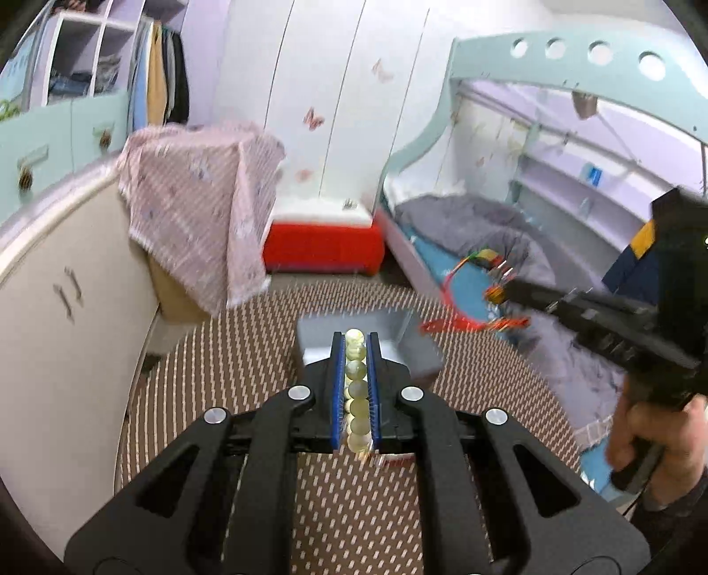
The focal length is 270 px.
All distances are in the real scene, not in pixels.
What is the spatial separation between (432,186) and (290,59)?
1.255 meters

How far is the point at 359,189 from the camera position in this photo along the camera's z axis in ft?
5.659

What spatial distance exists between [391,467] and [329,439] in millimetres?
225

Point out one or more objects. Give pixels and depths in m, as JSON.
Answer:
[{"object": "grey box", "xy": [415, 350], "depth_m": 0.280}, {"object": "dotted round table", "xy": [221, 398], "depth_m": 0.250}]

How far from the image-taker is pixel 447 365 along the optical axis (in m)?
0.352

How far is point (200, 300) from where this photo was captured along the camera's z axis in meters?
1.003

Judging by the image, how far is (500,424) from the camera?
60mm

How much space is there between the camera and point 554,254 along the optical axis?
117.7 centimetres

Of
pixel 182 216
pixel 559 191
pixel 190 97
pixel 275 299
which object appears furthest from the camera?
pixel 559 191

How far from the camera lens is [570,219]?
142.4 centimetres

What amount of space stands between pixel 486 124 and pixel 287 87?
137.6 centimetres

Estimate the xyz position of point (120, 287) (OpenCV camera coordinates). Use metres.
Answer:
(-0.840, 0.048, 0.708)

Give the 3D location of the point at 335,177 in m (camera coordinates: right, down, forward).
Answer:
(-0.127, -0.604, 1.644)

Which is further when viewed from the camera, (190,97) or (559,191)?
(559,191)

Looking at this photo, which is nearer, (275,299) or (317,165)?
(275,299)

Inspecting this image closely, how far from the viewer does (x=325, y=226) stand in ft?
4.753

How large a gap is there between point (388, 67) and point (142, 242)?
1.572 meters

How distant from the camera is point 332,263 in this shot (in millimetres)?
1581
